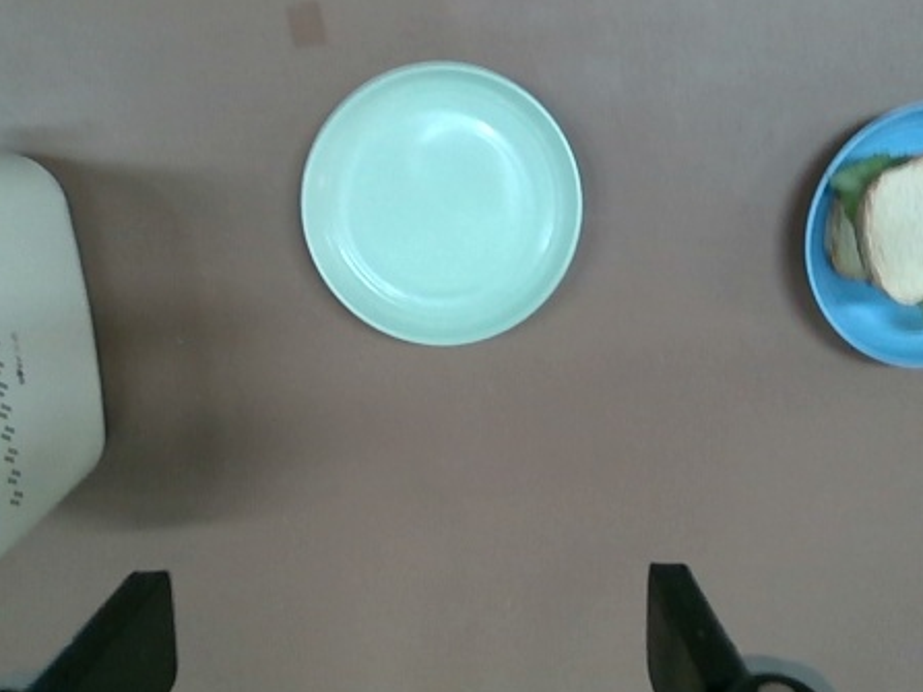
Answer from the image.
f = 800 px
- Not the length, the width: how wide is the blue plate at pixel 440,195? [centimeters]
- 20.0 cm wide.
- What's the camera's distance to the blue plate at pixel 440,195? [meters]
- About 0.585 m.
